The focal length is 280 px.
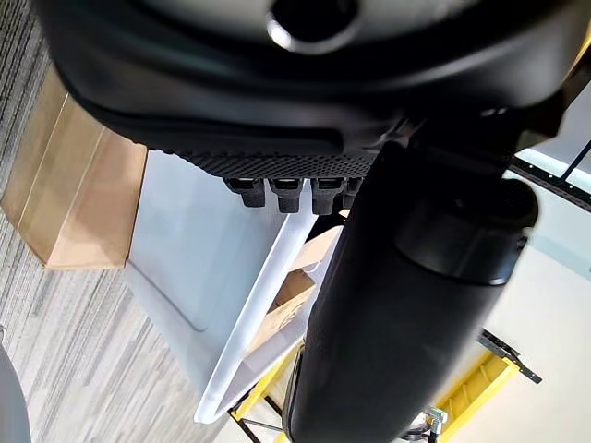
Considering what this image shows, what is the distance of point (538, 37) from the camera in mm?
38

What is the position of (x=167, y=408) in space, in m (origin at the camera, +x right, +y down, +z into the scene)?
(-0.650, 0.805, 1.306)

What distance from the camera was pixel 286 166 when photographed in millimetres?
85

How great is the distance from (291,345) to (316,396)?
614 millimetres

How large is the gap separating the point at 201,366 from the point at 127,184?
0.303m

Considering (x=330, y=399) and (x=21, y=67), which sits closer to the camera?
(x=330, y=399)

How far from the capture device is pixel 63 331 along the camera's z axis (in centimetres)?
68.9

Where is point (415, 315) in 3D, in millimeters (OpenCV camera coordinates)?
(20, 15, 54)

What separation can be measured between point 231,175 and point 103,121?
45mm

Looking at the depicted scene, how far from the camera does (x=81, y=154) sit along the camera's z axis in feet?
1.302

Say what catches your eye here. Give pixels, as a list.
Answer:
- plastic box [199, 278]

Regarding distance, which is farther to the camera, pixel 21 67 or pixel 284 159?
pixel 21 67

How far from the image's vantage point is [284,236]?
0.302 meters

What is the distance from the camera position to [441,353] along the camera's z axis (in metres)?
0.056

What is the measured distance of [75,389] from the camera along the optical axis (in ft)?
2.668

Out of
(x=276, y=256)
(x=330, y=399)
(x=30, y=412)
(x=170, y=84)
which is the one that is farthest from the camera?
(x=30, y=412)

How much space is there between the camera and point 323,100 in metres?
0.049
